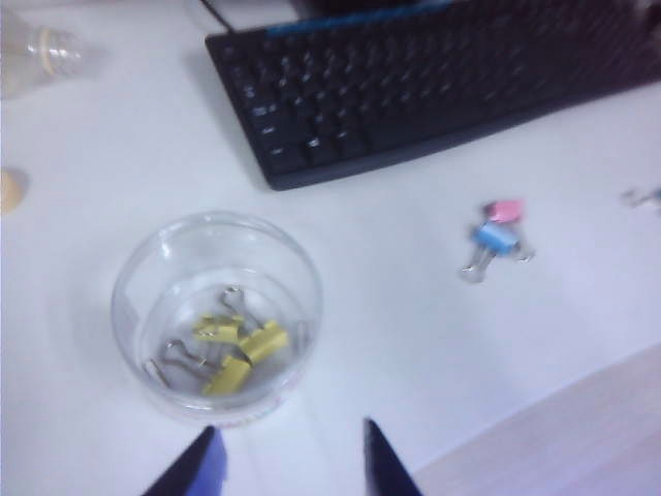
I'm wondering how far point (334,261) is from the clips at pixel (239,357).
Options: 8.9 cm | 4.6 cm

8.9 cm

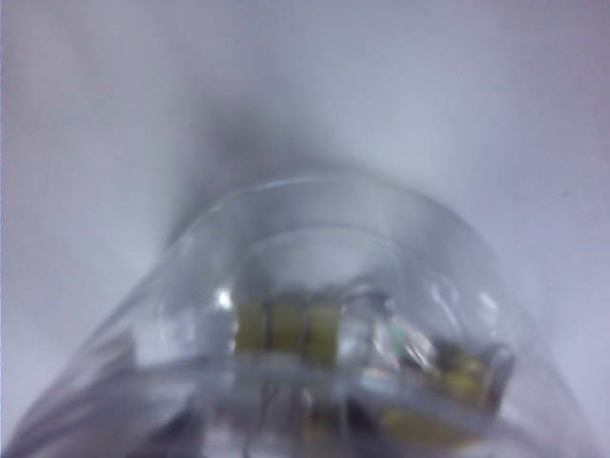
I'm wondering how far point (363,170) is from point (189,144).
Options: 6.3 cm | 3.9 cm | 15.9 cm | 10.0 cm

3.9 cm

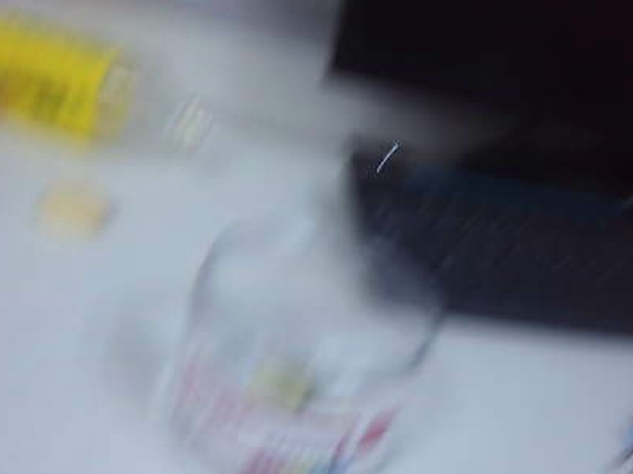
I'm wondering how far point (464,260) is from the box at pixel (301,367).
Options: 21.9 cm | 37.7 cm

21.9 cm

